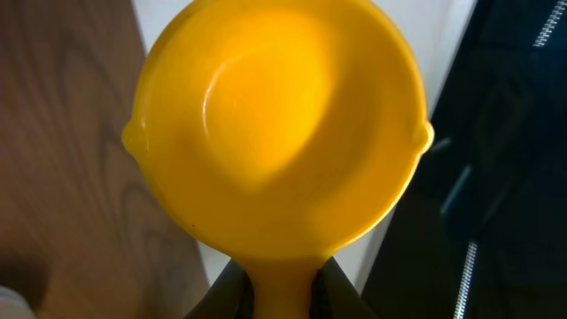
Weighing the spot at (534, 231) against the spot at (427, 223) for camera distance, the nearer is the spot at (427, 223).
Weighing the spot at (543, 211) against the spot at (128, 292) for camera distance, the nearer is the spot at (128, 292).
Weighing the spot at (325, 99) against the spot at (244, 281) for camera distance, the nearer is the spot at (244, 281).
The photo places the spot at (149, 149) at a depth of 7.2cm.
